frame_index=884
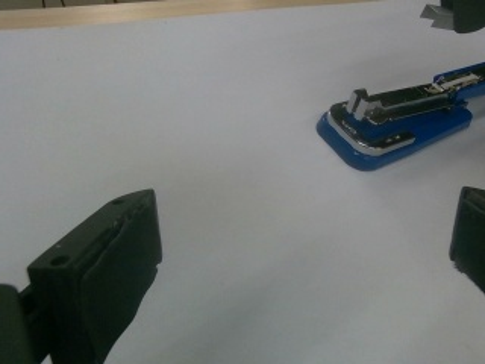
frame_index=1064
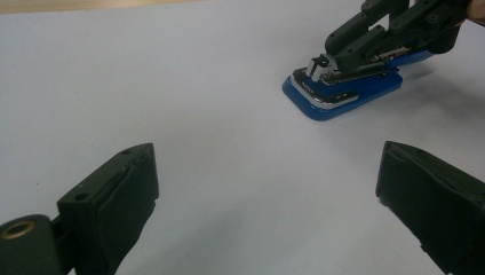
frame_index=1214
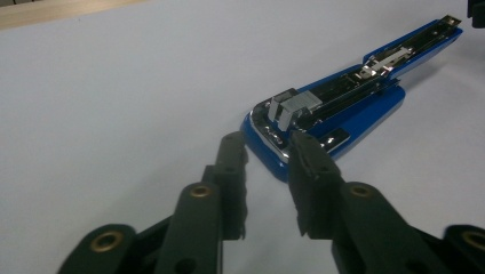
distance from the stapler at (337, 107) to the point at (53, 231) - 16.8 centimeters
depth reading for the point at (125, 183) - 13.8 centimeters
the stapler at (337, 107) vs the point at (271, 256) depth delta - 3.5 centimeters
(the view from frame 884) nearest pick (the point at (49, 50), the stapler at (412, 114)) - the stapler at (412, 114)
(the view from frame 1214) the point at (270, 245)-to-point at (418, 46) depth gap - 7.2 centimeters
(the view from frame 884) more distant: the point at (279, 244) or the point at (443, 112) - the point at (443, 112)
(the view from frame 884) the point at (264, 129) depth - 23.7 centimeters
